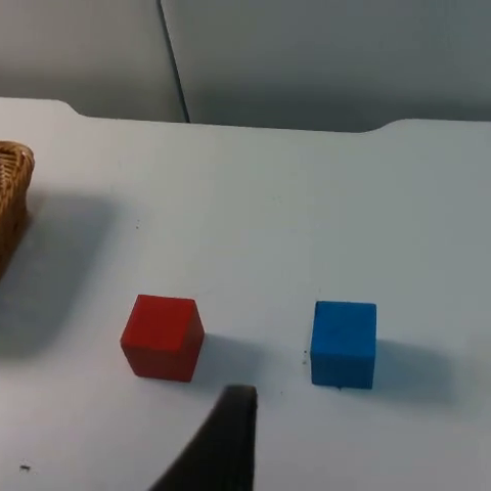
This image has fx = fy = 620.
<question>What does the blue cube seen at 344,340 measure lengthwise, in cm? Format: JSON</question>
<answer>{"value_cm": 6.9}</answer>
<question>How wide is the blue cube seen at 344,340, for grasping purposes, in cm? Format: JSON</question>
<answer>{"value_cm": 4.8}</answer>
